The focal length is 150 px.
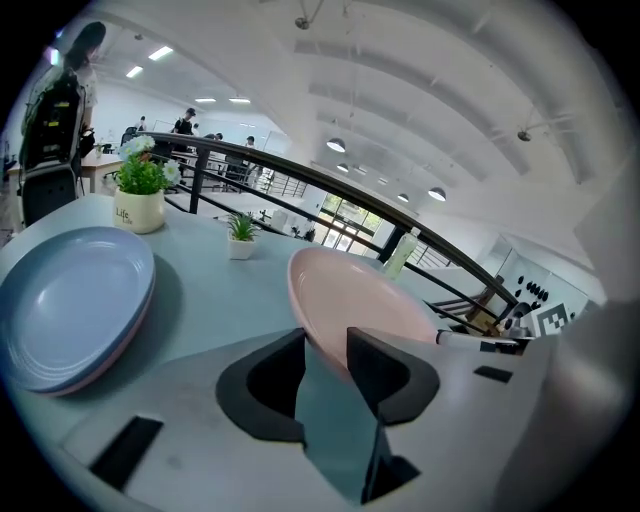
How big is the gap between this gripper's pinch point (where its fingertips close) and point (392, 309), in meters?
0.13

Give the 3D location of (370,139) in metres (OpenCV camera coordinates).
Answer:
(1.594, -3.907, 4.230)

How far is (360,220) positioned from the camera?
7.04 meters

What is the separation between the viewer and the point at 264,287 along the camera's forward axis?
252 millimetres

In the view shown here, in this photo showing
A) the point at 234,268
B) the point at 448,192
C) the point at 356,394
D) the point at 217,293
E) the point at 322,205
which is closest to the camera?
the point at 356,394

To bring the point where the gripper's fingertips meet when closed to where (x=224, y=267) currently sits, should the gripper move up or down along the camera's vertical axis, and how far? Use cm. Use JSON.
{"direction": "up", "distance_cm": 3.1}

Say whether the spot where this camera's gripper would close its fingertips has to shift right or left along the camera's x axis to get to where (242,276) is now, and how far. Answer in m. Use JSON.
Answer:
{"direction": "left", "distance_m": 0.151}

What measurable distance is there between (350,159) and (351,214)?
98.07 inches

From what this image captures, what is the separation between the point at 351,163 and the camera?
5877 millimetres

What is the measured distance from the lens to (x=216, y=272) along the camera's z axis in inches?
8.88

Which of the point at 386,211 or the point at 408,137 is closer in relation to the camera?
the point at 386,211

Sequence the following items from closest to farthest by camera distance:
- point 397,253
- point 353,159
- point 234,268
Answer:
point 234,268, point 397,253, point 353,159

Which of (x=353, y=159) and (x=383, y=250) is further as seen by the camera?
(x=353, y=159)

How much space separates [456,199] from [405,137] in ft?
8.76

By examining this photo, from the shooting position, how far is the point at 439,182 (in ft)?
14.17

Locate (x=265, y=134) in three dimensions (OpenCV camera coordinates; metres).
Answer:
(-2.047, -4.302, 4.330)

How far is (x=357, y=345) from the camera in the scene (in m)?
0.09

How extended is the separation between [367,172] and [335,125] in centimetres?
229.3

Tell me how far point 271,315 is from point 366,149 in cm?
640.7

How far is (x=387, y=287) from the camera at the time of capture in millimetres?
218

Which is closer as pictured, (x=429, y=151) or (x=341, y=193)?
(x=341, y=193)

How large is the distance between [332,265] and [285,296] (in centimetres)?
11.5

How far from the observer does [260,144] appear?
4.44 metres

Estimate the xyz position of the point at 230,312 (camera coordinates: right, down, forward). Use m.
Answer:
(-0.126, 0.078, 0.179)

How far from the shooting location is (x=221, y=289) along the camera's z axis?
203 millimetres

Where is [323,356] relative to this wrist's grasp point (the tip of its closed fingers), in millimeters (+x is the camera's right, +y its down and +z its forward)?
(-8, 21, -12)

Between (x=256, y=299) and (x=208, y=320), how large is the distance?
0.08m
